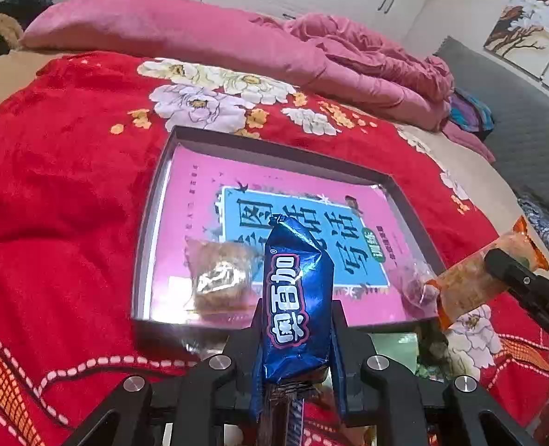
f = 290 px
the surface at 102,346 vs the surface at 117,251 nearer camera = surface at 102,346
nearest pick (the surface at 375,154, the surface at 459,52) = surface at 375,154
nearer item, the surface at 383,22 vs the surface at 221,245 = surface at 221,245
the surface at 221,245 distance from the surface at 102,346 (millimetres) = 110
